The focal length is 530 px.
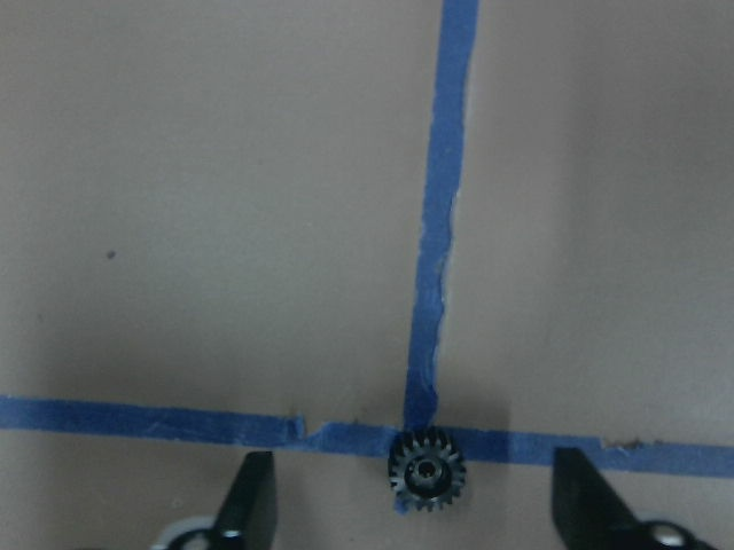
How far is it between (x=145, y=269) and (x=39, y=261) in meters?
0.031

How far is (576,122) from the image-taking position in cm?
15.1

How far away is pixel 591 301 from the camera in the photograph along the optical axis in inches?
6.16

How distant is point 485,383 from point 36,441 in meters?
0.136

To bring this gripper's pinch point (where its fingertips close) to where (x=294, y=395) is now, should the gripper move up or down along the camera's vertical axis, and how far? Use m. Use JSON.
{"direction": "up", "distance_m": 0.022}

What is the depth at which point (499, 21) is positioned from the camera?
0.149m

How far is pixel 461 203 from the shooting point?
153 mm

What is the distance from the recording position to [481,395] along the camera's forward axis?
159 mm

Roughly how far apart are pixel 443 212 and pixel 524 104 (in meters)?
0.038

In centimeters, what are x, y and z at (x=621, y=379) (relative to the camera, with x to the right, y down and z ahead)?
(7.5, 3.1, 15.9)

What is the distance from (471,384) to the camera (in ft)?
0.520

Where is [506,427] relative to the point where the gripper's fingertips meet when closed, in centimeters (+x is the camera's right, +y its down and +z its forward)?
(2.8, -1.2, 0.0)

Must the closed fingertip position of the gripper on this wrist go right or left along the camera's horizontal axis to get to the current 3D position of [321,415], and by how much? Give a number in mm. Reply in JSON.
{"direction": "left", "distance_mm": 27}

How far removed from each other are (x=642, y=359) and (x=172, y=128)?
0.500 feet

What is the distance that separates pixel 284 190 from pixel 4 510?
130 mm

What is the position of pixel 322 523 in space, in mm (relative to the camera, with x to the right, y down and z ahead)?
(-14, 75, 162)

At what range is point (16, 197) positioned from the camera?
5.98 inches

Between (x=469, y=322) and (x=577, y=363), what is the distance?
0.114 ft

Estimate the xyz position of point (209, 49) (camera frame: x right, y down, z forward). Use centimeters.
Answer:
(-4.5, -6.4, 14.8)

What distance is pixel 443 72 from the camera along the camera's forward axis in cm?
15.0

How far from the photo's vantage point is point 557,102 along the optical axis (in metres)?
0.151

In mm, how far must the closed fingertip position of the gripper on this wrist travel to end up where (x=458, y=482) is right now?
15
